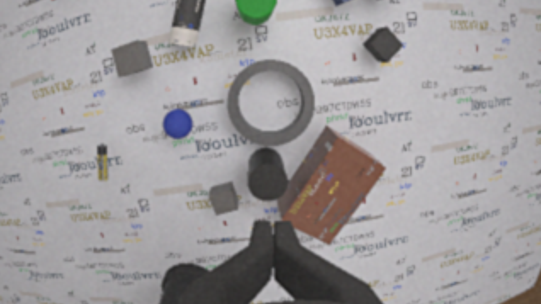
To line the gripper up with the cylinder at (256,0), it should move 0 centimeters left and 13 centimeters up.
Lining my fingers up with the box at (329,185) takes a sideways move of 8 centimeters right.
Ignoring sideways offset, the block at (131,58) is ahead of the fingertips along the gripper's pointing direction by 23 centimeters.
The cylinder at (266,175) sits 21 centimeters from the gripper's fingertips.
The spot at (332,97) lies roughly 28 centimeters from the fingertips.
